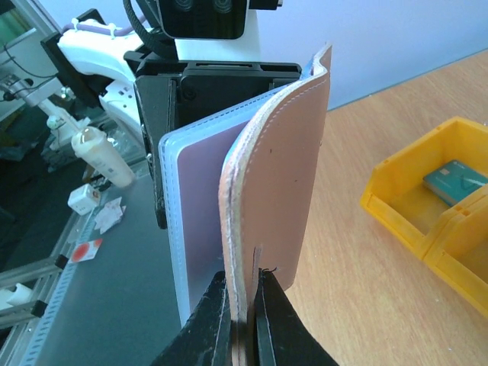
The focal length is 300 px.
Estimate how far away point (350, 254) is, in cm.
43.3
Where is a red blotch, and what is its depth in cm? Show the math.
Location: (81, 249)
Opposite edges: (72, 260), (88, 245)
Apparent size = √((88 − 72)² + (260 − 245)²) = 22 px
Real size ≈ 4.9 cm
Distance = focal length × real size / apparent size = 300 × 4.9 / 22 = 66.8 cm
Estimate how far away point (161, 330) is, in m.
0.480
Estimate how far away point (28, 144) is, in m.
4.968
